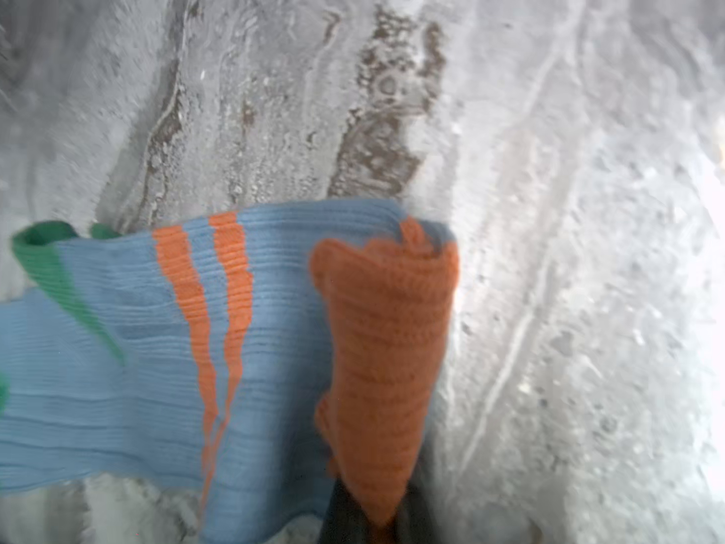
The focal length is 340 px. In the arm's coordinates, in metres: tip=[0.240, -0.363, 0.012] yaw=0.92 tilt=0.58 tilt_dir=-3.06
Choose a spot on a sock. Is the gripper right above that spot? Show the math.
Sock: at (152, 368)
Spot straight below the gripper: (392, 462)
Error right in the image ≈ -0.102 m
Error up in the image ≈ 0.017 m
Image right, in the arm's axes = (cos(yaw), sin(yaw)) = (cos(0.92), sin(0.92)) = (0.606, 0.796)
Image up, in the arm's axes = (-sin(yaw), cos(yaw)) = (-0.796, 0.606)
Move = error right * image right + error up * image up = -0.102 * (0.606, 0.796) + 0.017 * (-0.796, 0.606) = (-0.075, -0.071) m
Goal = tip + move = (0.240, -0.363) + (-0.075, -0.071) = (0.165, -0.434) m
Length of the move = sqrt((-0.075)^2 + (-0.071)^2) = 0.103 m
Lined up (within 0.02 m)? 0.103 >= 0.02, so no
